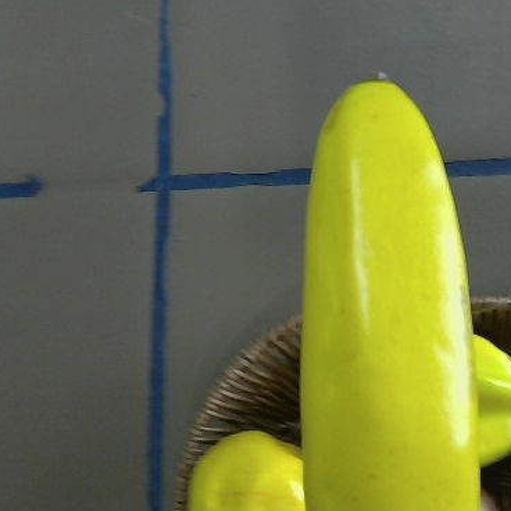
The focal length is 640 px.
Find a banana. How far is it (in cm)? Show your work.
Pixel: (388, 399)
Edges: (302, 332), (470, 326)
Apparent span = √((470 − 302)² + (332 − 326)²) = 168 px
Actual span ≈ 3.2 cm
Depth = focal length × actual span / apparent span = 640 × 3.2 / 168 = 12.2 cm
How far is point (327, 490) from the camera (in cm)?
11.7
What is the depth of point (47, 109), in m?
0.435
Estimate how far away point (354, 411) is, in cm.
11.4
